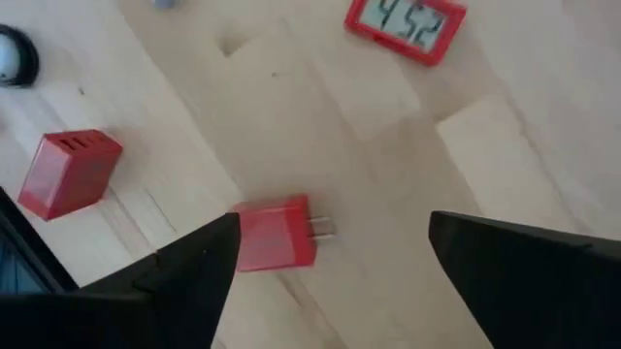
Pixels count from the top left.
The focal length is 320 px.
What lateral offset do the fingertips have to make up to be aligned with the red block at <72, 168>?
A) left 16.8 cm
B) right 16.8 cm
A) left 16.8 cm
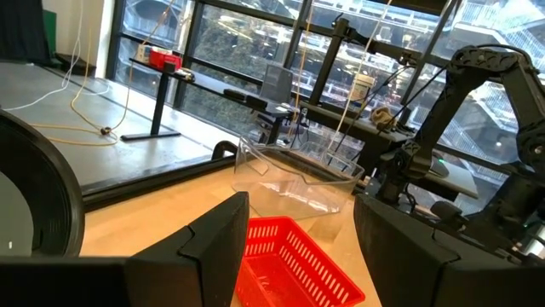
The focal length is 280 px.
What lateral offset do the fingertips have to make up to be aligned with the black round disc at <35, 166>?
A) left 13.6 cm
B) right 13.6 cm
A) left 13.6 cm
